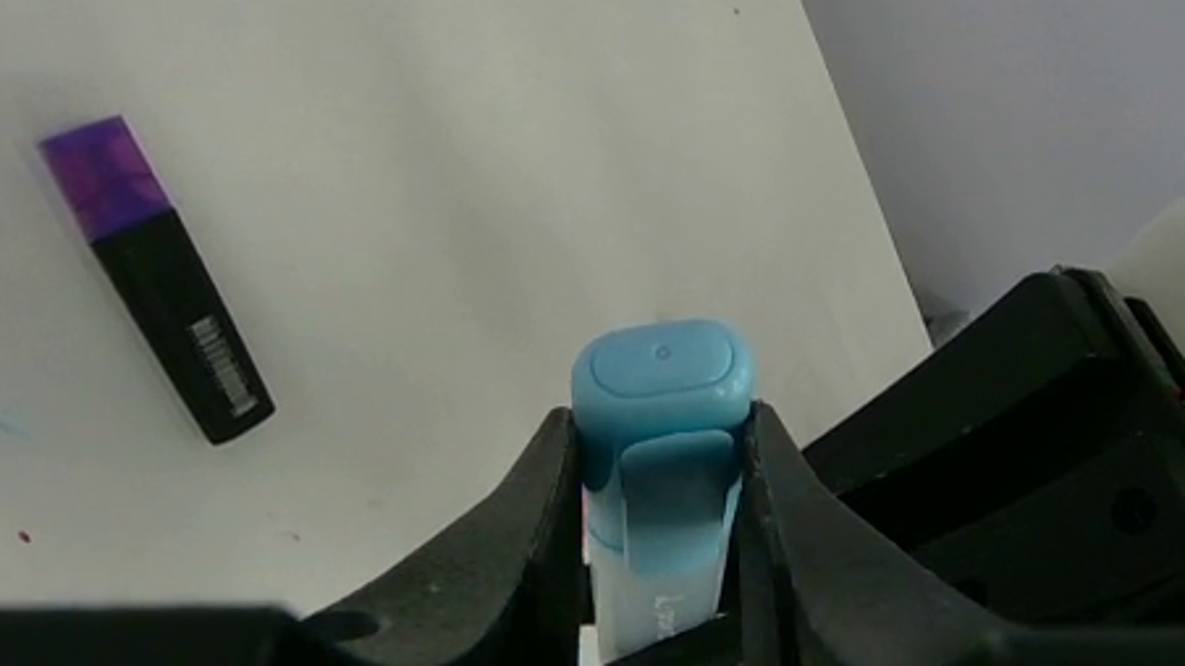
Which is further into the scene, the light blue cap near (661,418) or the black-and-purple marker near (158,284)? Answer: The black-and-purple marker.
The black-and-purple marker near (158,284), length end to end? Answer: 10.4 centimeters.
